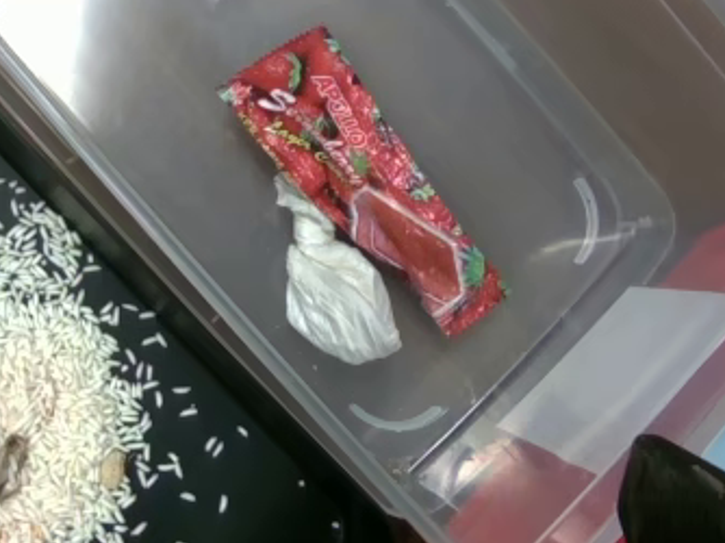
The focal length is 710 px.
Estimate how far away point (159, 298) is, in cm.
27.5
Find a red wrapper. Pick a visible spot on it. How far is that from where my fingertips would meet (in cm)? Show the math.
Where the fingertips would meet: at (279, 473), depth ≈ 9.5 cm
Red wrapper: at (300, 100), depth ≈ 27.9 cm
Ahead = object depth - fingertip depth = 27.9 - 9.5 = 18.4 cm
Right of the fingertips ≈ 0.6 cm
Down from the fingertips ≈ -8.2 cm
Straight-line distance = sqrt(ahead^2 + right^2 + down^2) = sqrt(18.4^2 + 0.6^2 + (-8.2)^2) = 20.2 cm
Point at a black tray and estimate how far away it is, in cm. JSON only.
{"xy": [300, 535], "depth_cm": 27.7}
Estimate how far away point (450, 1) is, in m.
0.318
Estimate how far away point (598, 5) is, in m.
0.266
